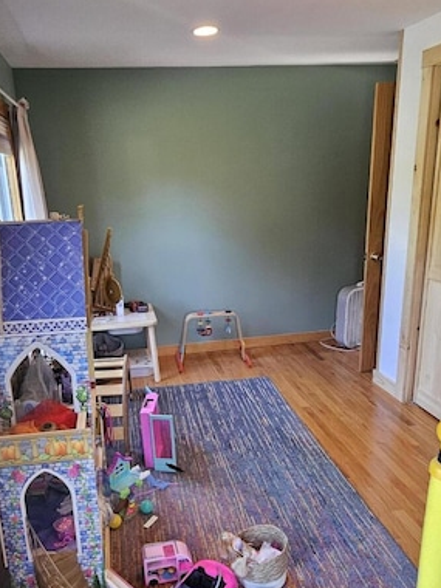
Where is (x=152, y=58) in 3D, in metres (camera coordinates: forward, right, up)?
(4.09, -0.52, 1.67)

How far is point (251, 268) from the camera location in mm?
4941

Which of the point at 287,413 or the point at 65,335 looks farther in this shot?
the point at 287,413

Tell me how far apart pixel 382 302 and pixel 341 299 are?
35.2 inches

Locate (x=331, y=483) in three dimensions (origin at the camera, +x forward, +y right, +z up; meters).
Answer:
(2.77, 0.58, -1.02)

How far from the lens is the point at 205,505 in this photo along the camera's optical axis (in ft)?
8.40

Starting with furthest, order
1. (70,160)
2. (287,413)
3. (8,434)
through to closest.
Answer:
(70,160), (287,413), (8,434)

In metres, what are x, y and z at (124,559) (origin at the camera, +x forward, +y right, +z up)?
(2.19, -0.42, -1.17)

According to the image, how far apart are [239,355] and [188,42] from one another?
2.52m

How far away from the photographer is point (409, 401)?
12.3 ft

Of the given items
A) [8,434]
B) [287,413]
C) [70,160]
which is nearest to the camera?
[8,434]

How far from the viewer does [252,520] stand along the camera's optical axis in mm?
2448

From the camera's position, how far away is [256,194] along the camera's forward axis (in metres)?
4.82

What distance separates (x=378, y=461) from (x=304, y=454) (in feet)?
1.35

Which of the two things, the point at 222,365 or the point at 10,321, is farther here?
the point at 222,365

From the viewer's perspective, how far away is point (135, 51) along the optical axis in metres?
3.82

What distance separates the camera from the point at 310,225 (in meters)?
5.01

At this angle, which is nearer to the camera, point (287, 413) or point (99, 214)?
point (287, 413)

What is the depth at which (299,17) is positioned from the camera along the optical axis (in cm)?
313

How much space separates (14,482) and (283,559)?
3.58ft

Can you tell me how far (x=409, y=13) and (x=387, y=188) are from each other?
1.21 metres

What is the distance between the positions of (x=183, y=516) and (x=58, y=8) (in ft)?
8.27

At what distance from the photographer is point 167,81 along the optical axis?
14.8ft
